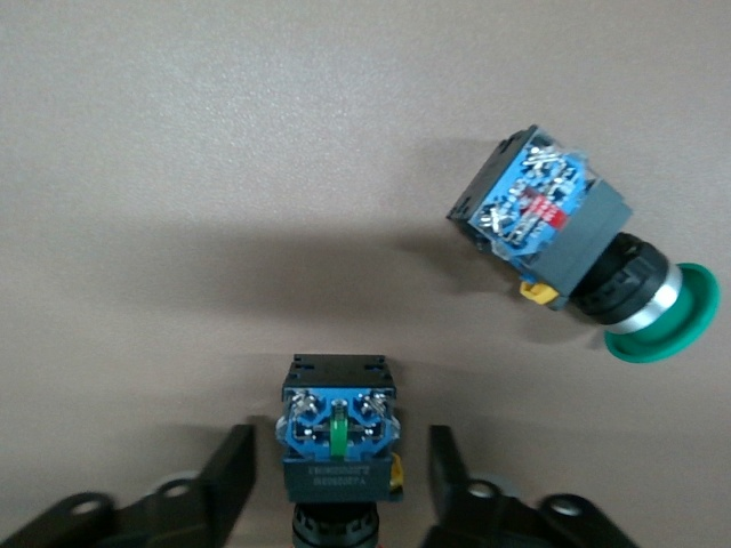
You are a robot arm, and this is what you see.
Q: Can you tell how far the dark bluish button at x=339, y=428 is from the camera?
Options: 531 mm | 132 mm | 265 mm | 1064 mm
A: 132 mm
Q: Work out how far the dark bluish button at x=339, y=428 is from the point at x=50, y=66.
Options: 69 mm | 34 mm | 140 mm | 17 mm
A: 140 mm
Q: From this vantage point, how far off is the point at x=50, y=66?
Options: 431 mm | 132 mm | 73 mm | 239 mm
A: 132 mm
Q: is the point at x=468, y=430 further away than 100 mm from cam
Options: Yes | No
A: Yes
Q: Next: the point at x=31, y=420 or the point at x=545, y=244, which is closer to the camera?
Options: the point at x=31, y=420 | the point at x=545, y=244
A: the point at x=545, y=244
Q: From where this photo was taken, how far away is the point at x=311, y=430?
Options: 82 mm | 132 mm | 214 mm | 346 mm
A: 132 mm
